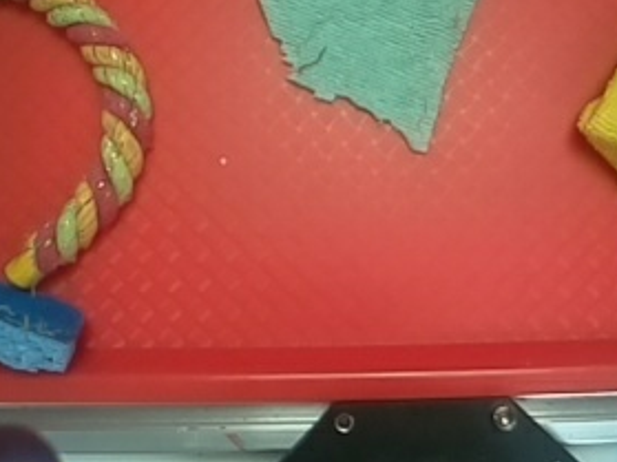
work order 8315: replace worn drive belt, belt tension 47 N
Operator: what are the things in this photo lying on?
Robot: they're on a red plastic surface with a raised rim, like a tray.
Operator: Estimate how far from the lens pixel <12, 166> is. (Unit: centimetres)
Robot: 29.0
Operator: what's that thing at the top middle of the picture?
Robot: a piece of teal green cloth
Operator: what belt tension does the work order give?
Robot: the work order gives a belt tension of 47 N.
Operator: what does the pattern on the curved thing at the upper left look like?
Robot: it has twisted stripes in yellow, light green and a dull pinkish red.
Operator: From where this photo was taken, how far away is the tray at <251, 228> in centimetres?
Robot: 28.3
